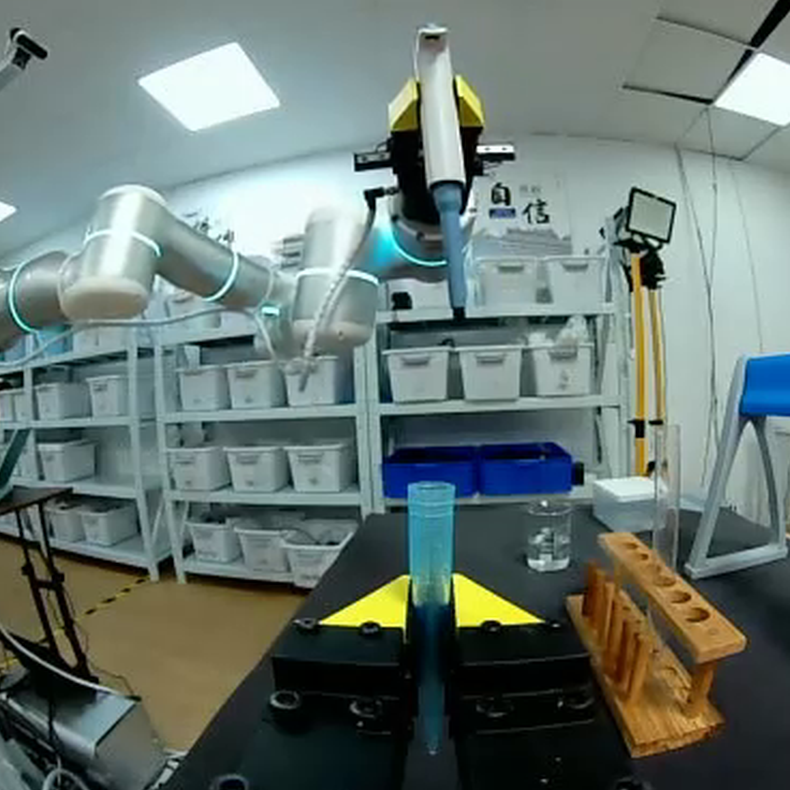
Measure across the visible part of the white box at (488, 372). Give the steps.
Physical size ~ 25.0 cm
Opposite edges: (463, 373), (521, 371)
Size in the image = sqrt((521 - 463)**2 + (373 - 371)**2) = 58 px
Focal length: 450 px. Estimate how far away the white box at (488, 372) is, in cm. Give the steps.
Distance = focal length * physical size / size in the image = 450 * 25.0 / 58 = 194.0 cm
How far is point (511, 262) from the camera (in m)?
1.987
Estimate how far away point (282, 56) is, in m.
1.583
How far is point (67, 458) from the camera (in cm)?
228.1
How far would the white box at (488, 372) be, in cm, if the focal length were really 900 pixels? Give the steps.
Distance = focal length * physical size / size in the image = 900 * 25.0 / 58 = 387.9 cm
